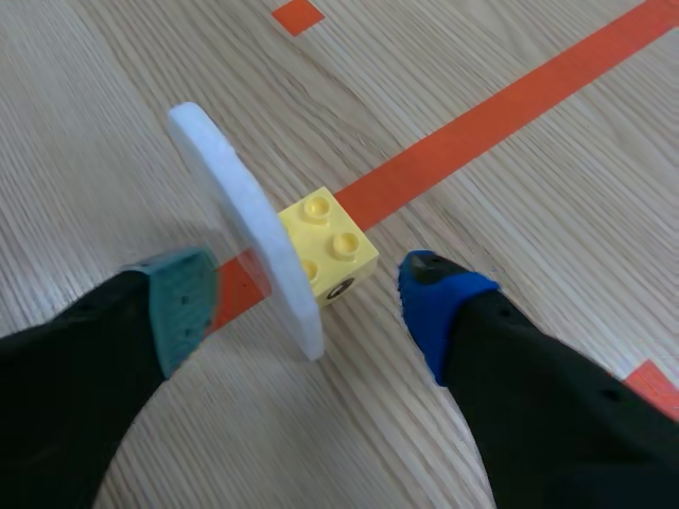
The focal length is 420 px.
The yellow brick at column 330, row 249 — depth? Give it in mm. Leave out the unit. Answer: 133
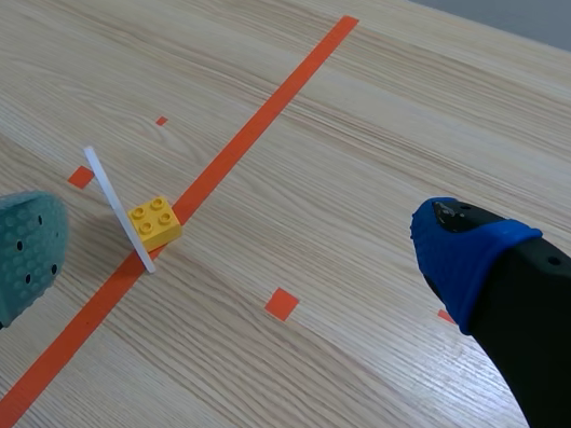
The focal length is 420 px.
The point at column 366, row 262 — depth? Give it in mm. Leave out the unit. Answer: 330
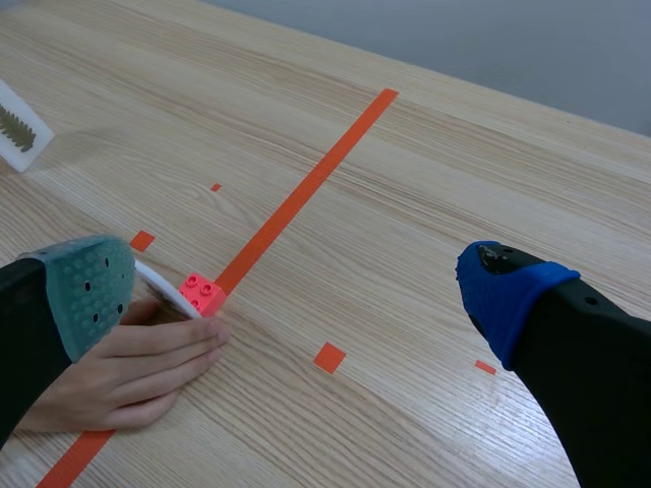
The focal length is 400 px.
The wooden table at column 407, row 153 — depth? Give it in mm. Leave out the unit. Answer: 435
